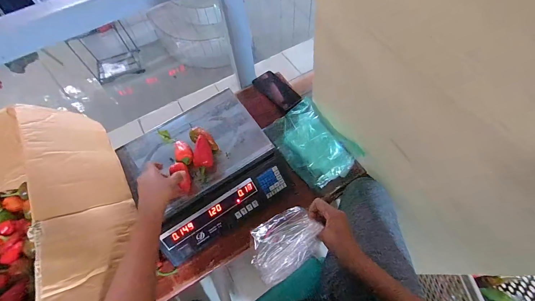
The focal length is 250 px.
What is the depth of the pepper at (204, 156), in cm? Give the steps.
Edges: (203, 134), (203, 178)
Physical size ≈ 10.1 cm
Apparent size = 178 - 134 = 44 px
Distance from the camera = focal length × physical size / apparent size = 250 × 10.1 / 44 = 57.4 cm
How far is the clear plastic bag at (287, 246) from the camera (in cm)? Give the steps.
Edges: (255, 268), (321, 224)
Physical size ≈ 15.1 cm
Apparent size = √((321 - 255)² + (268 - 224)²) = 79 px
Distance from the camera = focal length × physical size / apparent size = 250 × 15.1 / 79 = 47.8 cm
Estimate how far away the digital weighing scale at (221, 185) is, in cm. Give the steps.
Edges: (134, 199), (260, 128)
Physical size ≈ 35.9 cm
Apparent size = √((260 - 134)² + (199 - 128)²) = 145 px
Distance from the camera = focal length × physical size / apparent size = 250 × 35.9 / 145 = 61.9 cm
